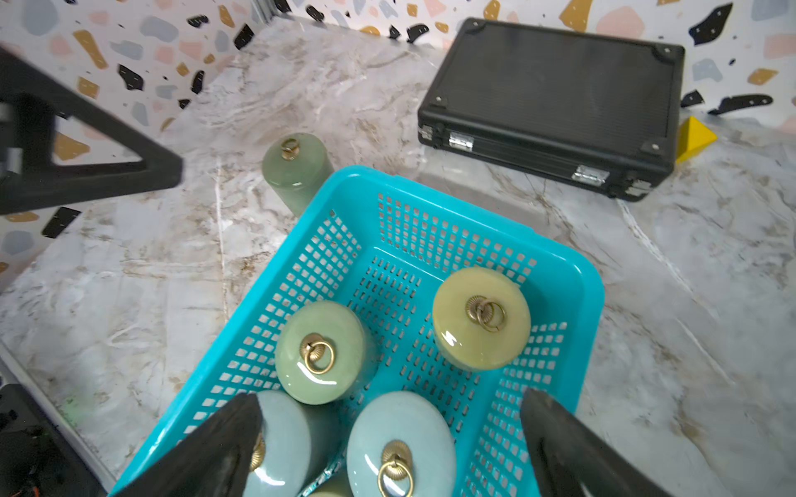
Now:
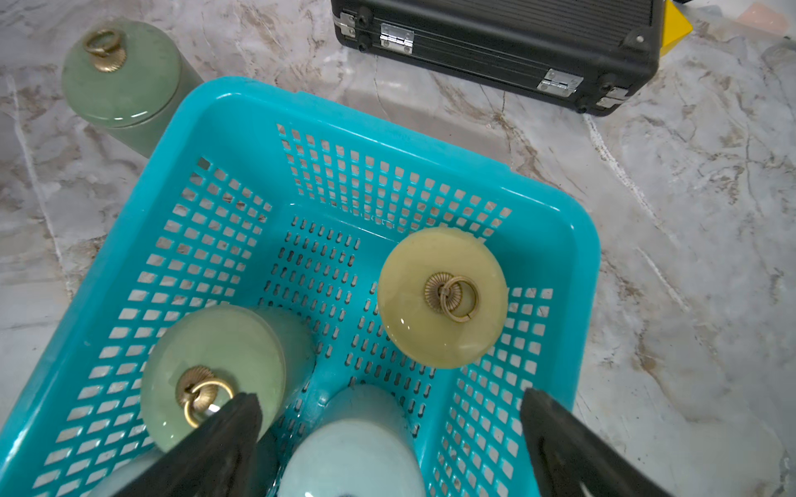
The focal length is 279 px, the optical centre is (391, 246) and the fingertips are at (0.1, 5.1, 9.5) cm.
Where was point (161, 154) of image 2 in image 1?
[313, 206]
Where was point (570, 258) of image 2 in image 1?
[579, 297]
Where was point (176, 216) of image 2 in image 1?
[311, 243]
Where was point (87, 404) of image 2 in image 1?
[237, 360]
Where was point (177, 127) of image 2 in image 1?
[324, 192]
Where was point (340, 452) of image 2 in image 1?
[398, 410]
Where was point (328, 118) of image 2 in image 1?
[411, 191]
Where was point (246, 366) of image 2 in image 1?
[343, 339]
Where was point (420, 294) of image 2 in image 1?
[462, 308]
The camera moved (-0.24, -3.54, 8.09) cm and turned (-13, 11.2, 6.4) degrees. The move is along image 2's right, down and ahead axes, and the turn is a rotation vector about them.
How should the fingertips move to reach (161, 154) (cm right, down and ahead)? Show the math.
Same point in image 1: (313, 206)
Lens distortion: small
With the camera's turn undone = (313, 206) rotated by (13, -11.2, -6.4) degrees = (234, 145)
Parallax in x = 234 − 161 = 73 px
Pixels from centre = 234 − 391 = -157 px
Depth = (focal length × move right − pixels from centre × move ahead) / parallax = (279 × (-0.24) − (-157) × 8.09) / 73 = (-66.96 − (-1270.13)) / 73 = 1203.17 / 73 = 16.5 cm
Right of the camera ≈ -13.6 cm
Down from the camera ≈ -5.1 cm
From the fingertips = (right, down, depth) − fingertips = (-13.6, -5.1, 16.5) − (0.1, 5.1, 9.5) = (-13.7, -10.2, 7.0) cm
Would the fingertips close on that exact spot? no
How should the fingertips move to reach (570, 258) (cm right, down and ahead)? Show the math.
Same point in image 1: (579, 297)
Lens distortion: small
With the camera's turn undone = (579, 297) rotated by (13, -11.2, -6.4) degrees = (508, 215)
Parallax in x = 508 − 570 = -62 px
Pixels from centre = 508 − 391 = 117 px
Depth = (focal length × move right − pixels from centre × move ahead) / parallax = (279 × (-0.24) − 117 × 8.09) / (-62) = (-66.96 − 946.53) / (-62) = -1013.49 / (-62) = 16.3 cm
Right of the camera = (x − centre x) × depth / focal length = (570 − 391) × 16.3 / 279 = 10.5 cm
Down from the camera = (y − centre y) × depth / focal length = (258 − 246) × 16.3 / 279 = 0.7 cm
From the fingertips = (right, down, depth) − fingertips = (10.5, 0.7, 16.3) − (0.1, 5.1, 9.5) = (10.4, -4.4, 6.8) cm
Would the fingertips close on that exact spot? no
